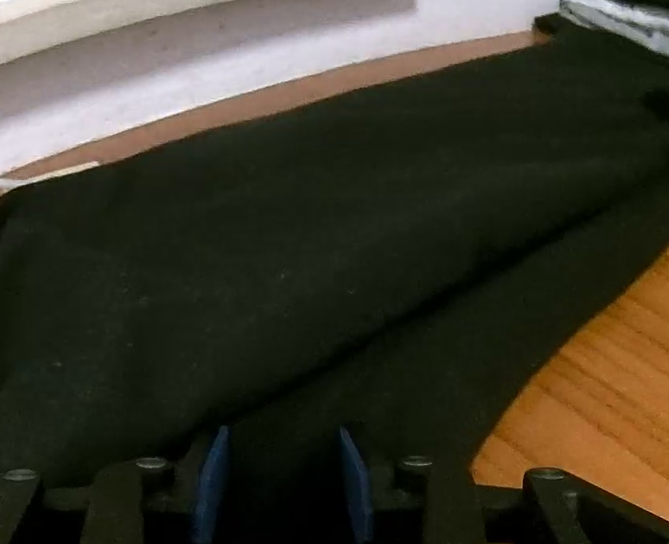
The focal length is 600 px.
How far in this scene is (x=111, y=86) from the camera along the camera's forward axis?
40.3 cm

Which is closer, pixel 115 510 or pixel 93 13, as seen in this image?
pixel 115 510

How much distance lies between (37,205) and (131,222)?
5.9 centimetres

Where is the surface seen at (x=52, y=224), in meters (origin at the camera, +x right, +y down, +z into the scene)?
(-0.134, -0.024, 0.264)

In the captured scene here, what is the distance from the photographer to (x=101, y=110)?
16.01 inches

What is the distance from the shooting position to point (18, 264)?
0.749ft

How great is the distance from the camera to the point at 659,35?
601 millimetres

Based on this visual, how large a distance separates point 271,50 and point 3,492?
45.6 centimetres

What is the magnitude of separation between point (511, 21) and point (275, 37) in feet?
1.109

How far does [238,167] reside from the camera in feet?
1.031

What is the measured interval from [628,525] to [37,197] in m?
0.298

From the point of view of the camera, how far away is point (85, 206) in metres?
0.280

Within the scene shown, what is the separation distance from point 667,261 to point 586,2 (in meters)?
0.557

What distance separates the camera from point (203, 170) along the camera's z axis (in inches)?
12.31

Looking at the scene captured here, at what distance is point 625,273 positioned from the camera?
243 mm

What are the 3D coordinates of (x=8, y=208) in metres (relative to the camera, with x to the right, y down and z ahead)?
(-0.166, -0.034, 0.275)

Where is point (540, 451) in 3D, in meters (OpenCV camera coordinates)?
(0.067, 0.057, 0.180)

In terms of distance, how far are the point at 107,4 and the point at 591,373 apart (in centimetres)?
34.2

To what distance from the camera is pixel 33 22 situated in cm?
31.1
